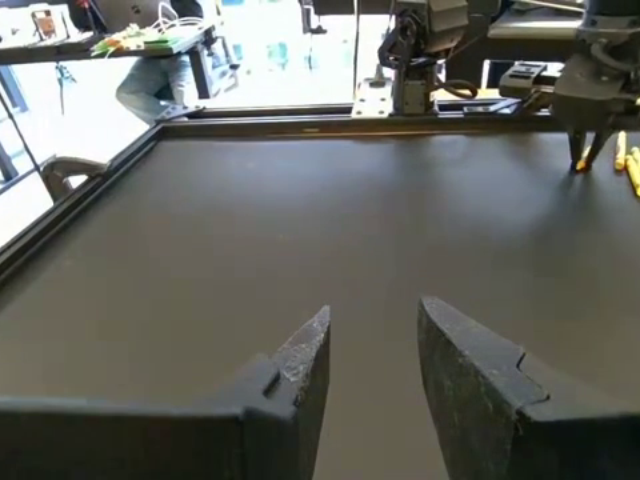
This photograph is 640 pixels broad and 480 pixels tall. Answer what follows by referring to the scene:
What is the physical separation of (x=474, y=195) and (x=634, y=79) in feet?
0.513

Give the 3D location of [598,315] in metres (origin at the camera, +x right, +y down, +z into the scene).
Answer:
(0.191, 0.052, 0.292)

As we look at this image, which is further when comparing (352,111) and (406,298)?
(352,111)

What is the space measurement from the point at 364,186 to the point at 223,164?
0.606ft

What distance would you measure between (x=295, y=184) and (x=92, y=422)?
1.472 feet

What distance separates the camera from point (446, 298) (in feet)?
1.047

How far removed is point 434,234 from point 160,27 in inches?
73.41

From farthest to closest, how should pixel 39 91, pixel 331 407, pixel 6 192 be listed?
pixel 39 91
pixel 6 192
pixel 331 407

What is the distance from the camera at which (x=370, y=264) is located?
0.357 metres

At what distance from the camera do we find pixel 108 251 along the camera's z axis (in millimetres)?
405

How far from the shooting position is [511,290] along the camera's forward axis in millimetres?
320

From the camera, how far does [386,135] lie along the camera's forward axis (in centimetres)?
56.3

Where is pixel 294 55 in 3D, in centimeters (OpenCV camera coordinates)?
(-17.5, -124.2, 290.7)

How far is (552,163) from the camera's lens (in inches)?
18.36

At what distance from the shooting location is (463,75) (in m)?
0.845

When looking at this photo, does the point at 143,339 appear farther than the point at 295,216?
No

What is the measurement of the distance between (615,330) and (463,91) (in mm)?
414

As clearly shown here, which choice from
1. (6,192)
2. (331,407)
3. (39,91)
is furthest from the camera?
(39,91)

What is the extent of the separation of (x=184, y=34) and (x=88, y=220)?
5.361 feet

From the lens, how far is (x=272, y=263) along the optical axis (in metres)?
0.370

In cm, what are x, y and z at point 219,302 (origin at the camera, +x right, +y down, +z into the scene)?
(-7.8, 4.8, 33.6)

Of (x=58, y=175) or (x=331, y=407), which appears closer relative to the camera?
(x=331, y=407)

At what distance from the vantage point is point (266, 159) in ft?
1.754
